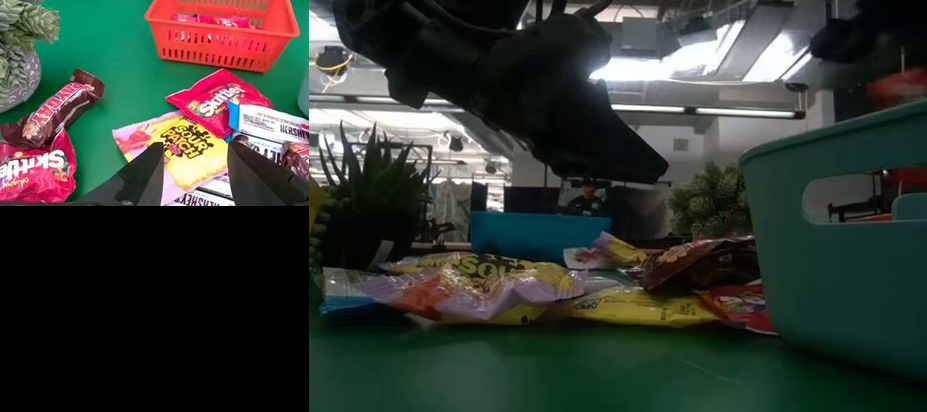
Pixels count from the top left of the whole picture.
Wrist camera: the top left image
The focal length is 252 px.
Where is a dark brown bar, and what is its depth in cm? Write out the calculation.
Position in the image: (56, 109)
Endpoints: (11, 144), (98, 79)
Size in the image = √((98 - 11)² + (144 - 79)²) = 109 px
True size ≈ 9.5 cm
Distance from the camera = focal length · true size / size in the image = 252 · 9.5 / 109 = 22.0 cm
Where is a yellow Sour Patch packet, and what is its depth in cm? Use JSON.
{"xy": [180, 146], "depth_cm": 19.7}
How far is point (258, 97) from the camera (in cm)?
24.5
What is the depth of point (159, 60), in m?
0.30
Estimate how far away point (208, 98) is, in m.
0.24
